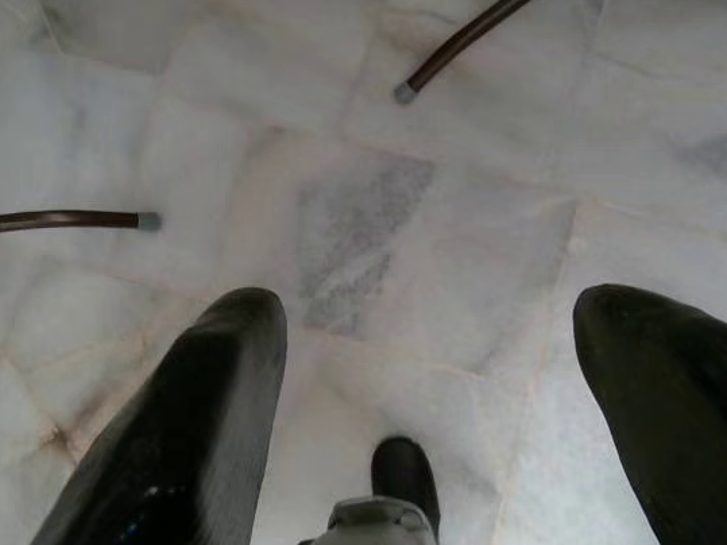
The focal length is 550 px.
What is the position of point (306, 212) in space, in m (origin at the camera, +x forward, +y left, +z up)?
(0.721, 0.075, 0.079)

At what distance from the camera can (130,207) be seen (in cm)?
77.0

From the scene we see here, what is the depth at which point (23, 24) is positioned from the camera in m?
0.869

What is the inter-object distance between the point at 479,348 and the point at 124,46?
0.707 m

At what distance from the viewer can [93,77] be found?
844 mm

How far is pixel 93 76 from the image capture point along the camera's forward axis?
844mm

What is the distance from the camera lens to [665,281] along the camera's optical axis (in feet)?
2.114

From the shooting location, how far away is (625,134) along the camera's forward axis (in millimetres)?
686

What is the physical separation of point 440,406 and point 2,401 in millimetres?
584

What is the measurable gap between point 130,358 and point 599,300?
72.3 cm

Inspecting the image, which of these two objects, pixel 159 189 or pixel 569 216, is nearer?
pixel 569 216

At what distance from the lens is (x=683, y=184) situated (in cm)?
66.4

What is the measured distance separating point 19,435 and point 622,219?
2.695 ft

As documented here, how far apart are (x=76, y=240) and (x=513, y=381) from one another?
0.621 metres

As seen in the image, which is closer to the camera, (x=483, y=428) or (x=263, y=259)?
(x=483, y=428)

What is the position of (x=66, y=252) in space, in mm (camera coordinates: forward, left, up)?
(767, 419, 27)

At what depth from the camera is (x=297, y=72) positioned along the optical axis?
0.784 metres

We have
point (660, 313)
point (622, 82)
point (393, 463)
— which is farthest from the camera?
point (622, 82)

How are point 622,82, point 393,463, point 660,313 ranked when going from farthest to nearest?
1. point 622,82
2. point 393,463
3. point 660,313

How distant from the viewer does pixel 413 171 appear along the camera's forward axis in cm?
71.2

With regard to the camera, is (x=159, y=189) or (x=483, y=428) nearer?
(x=483, y=428)

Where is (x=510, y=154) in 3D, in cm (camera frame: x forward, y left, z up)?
(69.9, -18.8, 15.1)

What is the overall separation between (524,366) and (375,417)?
0.186 m
